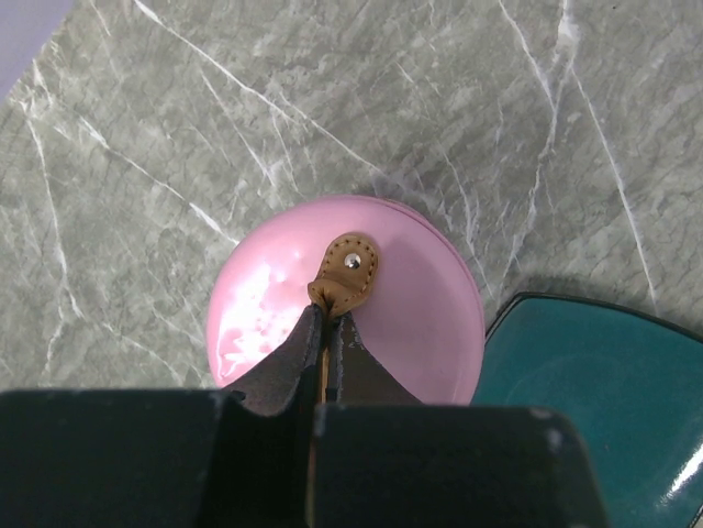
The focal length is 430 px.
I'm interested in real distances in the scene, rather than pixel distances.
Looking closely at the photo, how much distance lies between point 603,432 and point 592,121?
0.713 ft

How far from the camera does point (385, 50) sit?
296 millimetres

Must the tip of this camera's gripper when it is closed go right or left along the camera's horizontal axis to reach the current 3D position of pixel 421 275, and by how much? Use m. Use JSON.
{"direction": "right", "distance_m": 0.031}

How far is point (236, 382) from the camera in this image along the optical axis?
8.5 centimetres

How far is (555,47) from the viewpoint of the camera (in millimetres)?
282

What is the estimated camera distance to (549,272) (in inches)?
12.02

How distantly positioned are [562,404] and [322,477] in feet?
1.064

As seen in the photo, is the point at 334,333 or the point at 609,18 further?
the point at 609,18

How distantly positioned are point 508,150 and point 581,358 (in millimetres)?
152

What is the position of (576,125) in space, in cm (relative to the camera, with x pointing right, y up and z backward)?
(15.3, 9.5, -28.8)

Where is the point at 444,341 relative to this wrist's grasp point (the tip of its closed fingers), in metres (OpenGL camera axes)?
(0.039, -0.009, -0.002)

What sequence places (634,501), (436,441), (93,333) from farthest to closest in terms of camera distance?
(93,333), (634,501), (436,441)

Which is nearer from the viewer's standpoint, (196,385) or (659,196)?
(659,196)

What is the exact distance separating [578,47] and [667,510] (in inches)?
12.87

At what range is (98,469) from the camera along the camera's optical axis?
30 mm

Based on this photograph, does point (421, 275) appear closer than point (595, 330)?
Yes

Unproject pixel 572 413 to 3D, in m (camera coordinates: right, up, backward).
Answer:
(0.159, -0.104, -0.304)

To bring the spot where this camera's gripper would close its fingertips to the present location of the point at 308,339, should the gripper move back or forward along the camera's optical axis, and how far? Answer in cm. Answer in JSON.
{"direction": "back", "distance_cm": 3.8}

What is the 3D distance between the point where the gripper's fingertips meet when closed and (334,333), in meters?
0.029

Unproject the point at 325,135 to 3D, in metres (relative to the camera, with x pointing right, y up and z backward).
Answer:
(-0.018, 0.095, -0.311)

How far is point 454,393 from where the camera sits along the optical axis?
0.508 feet

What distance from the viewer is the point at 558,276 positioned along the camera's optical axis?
1.001ft

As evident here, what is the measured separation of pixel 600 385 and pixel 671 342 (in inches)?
2.09

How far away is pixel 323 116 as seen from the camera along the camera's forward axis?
0.309 m

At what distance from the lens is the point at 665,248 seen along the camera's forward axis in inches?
11.51

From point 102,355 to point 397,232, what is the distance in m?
0.327

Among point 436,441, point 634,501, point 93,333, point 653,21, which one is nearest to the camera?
point 436,441
